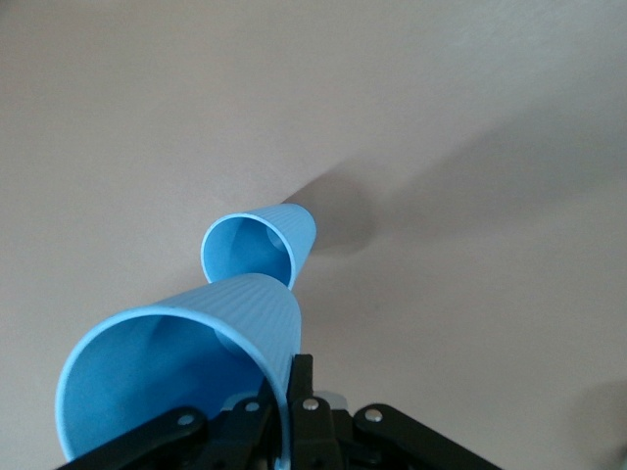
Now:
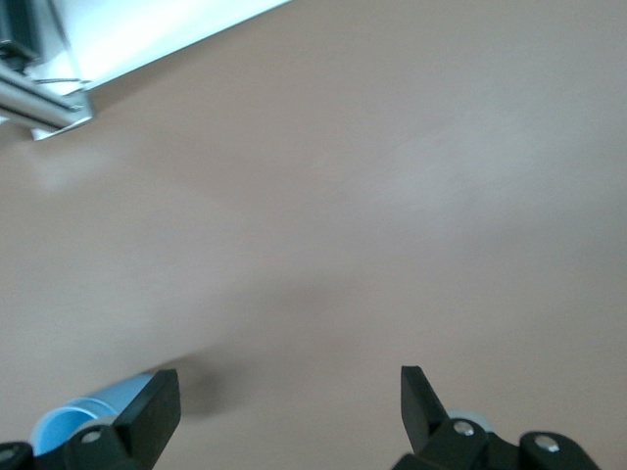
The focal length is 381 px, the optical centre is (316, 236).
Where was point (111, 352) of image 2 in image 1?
[241, 187]
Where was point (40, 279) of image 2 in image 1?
[139, 116]
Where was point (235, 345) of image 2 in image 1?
[399, 141]
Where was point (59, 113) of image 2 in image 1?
out of view
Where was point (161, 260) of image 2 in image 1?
[275, 48]
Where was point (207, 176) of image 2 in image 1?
out of view
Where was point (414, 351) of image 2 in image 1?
out of view
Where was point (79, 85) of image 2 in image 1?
out of view
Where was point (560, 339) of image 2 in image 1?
out of view
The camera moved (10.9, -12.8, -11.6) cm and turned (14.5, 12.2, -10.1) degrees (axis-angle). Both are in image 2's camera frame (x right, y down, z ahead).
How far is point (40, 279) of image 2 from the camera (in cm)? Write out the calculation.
In image 1: (139, 116)
Lens distortion: small
With the camera's turn undone = (139, 116) rotated by (-14.5, -12.2, 10.1) degrees = (61, 170)
Disparity in y = 170 - 279 = -109 px
Pixels from centre = 170 - 236 = -66 px
Depth = (focal length * move down - pixels from centre * move ahead) / disparity = (381 * (-12.8) - (-66) * (-11.6)) / (-109) = (-4876.8 - 765.6) / (-109) = -5642.4 / (-109) = 51.8 cm
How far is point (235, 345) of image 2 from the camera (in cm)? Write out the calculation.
In image 1: (399, 141)
Lens distortion: small
With the camera's turn undone = (399, 141) rotated by (-14.5, -12.2, 10.1) degrees = (322, 248)
Disparity in y = 248 - 345 = -97 px
Pixels from centre = 248 - 236 = 12 px
Depth = (focal length * move down - pixels from centre * move ahead) / disparity = (381 * (-12.8) - 12 * (-11.6)) / (-97) = (-4876.8 - (-139.2)) / (-97) = -4737.6 / (-97) = 48.8 cm
